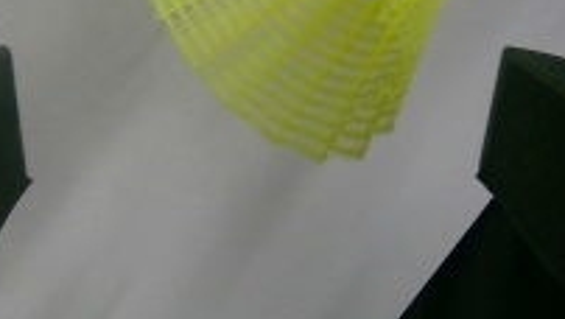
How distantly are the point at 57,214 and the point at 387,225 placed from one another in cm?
11.1

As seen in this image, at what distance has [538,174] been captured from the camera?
9.8 centimetres

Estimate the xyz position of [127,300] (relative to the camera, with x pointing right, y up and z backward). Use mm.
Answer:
(-51, -46, -196)

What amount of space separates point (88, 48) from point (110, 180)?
41mm

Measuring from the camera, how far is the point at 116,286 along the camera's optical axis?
19.3 centimetres

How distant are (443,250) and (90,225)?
0.125 metres

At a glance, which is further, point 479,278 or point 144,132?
point 479,278

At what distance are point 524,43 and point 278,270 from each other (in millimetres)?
114

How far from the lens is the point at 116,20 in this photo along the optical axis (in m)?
0.169

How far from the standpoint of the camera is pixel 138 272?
19.4 centimetres

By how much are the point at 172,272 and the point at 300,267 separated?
0.146ft

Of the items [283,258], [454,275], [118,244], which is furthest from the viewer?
[454,275]

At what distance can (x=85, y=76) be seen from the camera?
17.1 cm

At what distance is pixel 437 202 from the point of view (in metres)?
0.222

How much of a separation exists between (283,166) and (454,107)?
63 millimetres

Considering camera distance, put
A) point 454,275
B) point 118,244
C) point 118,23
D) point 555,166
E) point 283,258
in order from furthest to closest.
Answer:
point 454,275, point 283,258, point 118,244, point 118,23, point 555,166

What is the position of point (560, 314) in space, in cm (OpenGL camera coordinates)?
(12.5, -7.0, -29.3)

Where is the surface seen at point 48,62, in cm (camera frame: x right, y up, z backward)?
(-6.7, 2.8, -16.6)

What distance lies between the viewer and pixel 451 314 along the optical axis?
0.926 ft

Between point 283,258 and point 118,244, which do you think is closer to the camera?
point 118,244

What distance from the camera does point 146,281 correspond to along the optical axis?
19.6 cm

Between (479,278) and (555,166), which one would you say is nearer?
(555,166)

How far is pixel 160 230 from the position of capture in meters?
0.192
